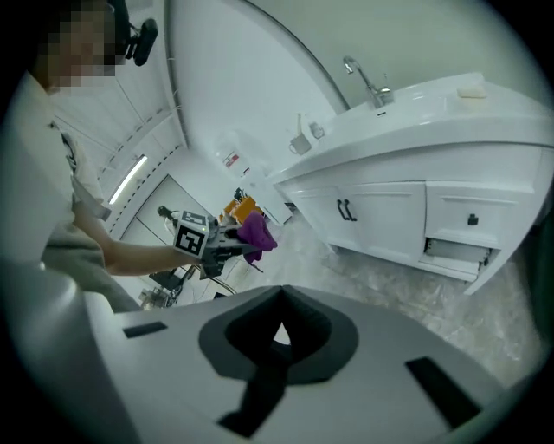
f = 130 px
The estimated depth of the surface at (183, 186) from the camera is 134 inches.
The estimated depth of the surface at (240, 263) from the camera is 76 inches.
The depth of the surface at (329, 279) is 34 inches.
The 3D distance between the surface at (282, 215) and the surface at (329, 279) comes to 46 inches.
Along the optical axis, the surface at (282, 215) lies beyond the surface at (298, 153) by 47 inches.
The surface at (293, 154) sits 29 inches from the camera.
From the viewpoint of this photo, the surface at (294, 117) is 32 inches away.
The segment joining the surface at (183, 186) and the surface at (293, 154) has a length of 161 inches.
